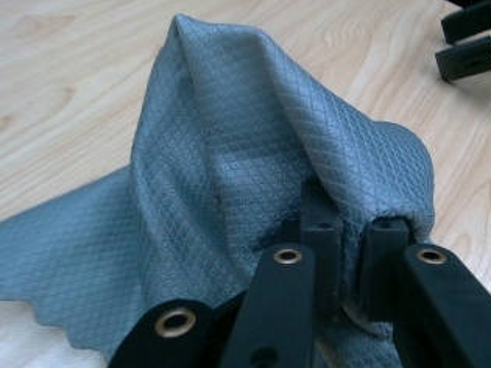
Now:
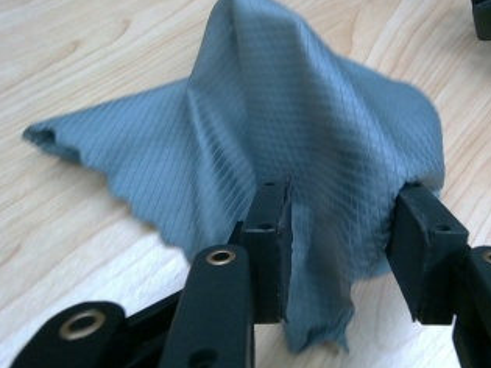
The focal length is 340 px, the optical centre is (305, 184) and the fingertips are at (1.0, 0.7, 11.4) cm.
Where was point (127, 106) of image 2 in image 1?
[59, 209]
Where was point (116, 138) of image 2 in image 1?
[42, 253]
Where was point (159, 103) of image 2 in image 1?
[98, 200]
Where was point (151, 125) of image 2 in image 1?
[88, 228]
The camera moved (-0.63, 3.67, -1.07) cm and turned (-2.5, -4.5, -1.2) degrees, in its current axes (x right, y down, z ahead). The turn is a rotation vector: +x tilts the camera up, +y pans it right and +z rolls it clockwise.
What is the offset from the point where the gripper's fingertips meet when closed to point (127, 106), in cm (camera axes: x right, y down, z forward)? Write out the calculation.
In image 1: (59, 209)
Lens distortion: small
Corrected for the turn = (59, 209) rotated by (2.5, 4.5, 1.2) degrees = (98, 189)
Parallax in y = 189 − 106 = 83 px
Pixels from centre = 189 − 184 = 5 px
Depth = (focal length × move down − pixels from centre × move ahead) ÷ parallax = (340 × 3.67 − 5 × (-1.07)) ÷ 83 = (1247.8 − (-5.35)) ÷ 83 = 1253.15 ÷ 83 = 15.1 cm
Right of the camera = (x − centre x) × depth ÷ focal length = (127 − 305) × 15.1 ÷ 340 = -7.9 cm
Down from the camera = (y − centre y) × depth ÷ focal length = (106 − 184) × 15.1 ÷ 340 = -3.5 cm
Offset = (right, down, depth) − fingertips = (-7.9, -3.5, 15.1) − (1.0, 0.7, 11.4) = (-8.9, -4.2, 3.7) cm
Between the fingers? no
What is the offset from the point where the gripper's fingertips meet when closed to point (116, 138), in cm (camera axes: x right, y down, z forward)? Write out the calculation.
In image 1: (42, 253)
Lens distortion: small
Corrected for the turn = (42, 253) rotated by (2.5, 4.5, 1.2) degrees = (83, 229)
Parallax in y = 229 − 138 = 91 px
Pixels from centre = 229 − 184 = 45 px
Depth = (focal length × move down − pixels from centre × move ahead) ÷ parallax = (340 × 3.67 − 45 × (-1.07)) ÷ 91 = (1247.8 − (-48.15)) ÷ 91 = 1295.95 ÷ 91 = 14.2 cm
Right of the camera ≈ -8.0 cm
Down from the camera ≈ -2.0 cm
Offset = (right, down, depth) − fingertips = (-8.0, -2.0, 14.2) − (1.0, 0.7, 11.4) = (-9.0, -2.7, 2.8) cm
Between the fingers? no
